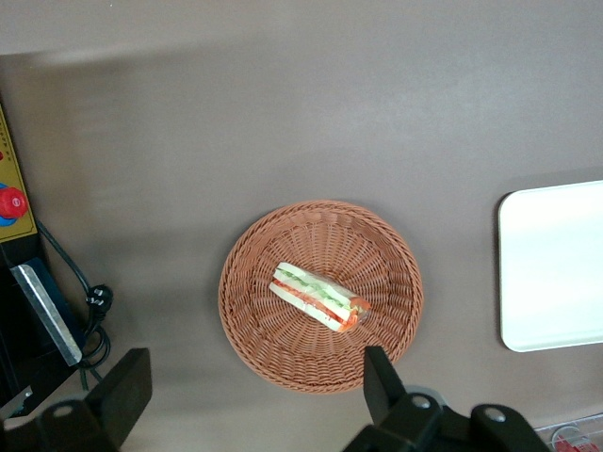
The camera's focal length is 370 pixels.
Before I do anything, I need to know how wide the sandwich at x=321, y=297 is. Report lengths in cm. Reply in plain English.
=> The sandwich at x=321, y=297 measures 5.2cm across.
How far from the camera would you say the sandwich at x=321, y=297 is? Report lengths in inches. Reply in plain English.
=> In this image, the depth of the sandwich at x=321, y=297 is roughly 18.8in.
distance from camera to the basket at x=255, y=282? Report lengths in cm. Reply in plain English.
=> In this image, the depth of the basket at x=255, y=282 is roughly 56.4cm.
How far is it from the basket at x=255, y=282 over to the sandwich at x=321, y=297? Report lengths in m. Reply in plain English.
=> The vector from the basket at x=255, y=282 to the sandwich at x=321, y=297 has a length of 0.131m.
